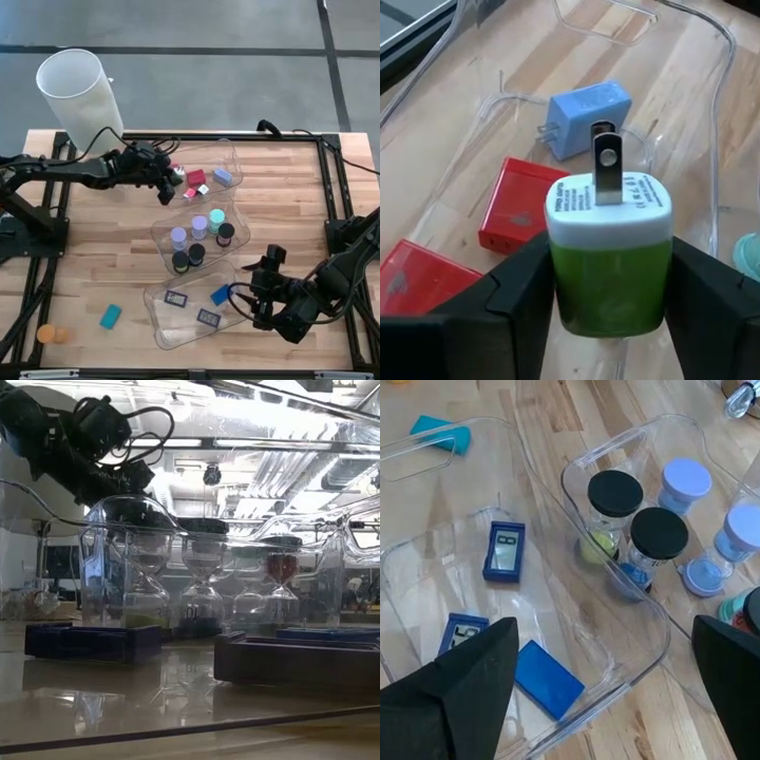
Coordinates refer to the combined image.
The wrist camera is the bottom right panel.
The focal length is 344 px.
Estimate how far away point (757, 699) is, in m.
0.07
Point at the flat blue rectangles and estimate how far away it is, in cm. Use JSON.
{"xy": [504, 552], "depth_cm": 34.1}
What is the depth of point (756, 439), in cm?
51.0
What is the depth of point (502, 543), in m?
0.35
